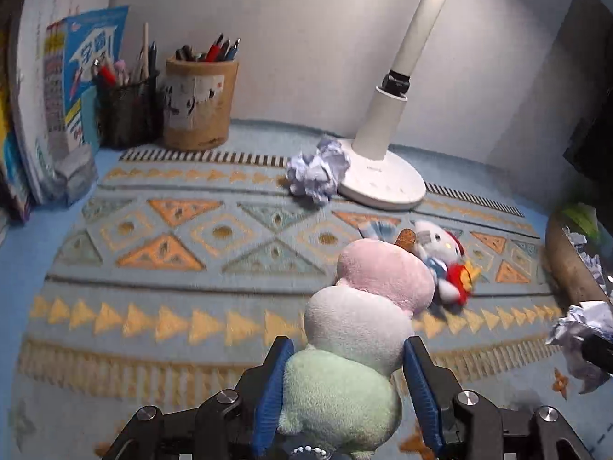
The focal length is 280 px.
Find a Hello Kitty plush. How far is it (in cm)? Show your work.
Pixel: (442, 252)
Opposite edges: (414, 225), (468, 295)
Size in pixels = √((468 - 414)² + (295 - 225)²) = 88 px
True size ≈ 8.6 cm
Distance = focal length × true size / size in pixels = 280 × 8.6 / 88 = 27.4 cm
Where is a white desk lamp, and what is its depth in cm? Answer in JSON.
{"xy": [380, 180], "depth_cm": 34.6}
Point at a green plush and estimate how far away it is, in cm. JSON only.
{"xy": [340, 402], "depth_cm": 9.2}
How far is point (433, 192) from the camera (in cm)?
41.0
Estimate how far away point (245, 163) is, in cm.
31.7
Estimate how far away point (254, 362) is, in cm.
17.4
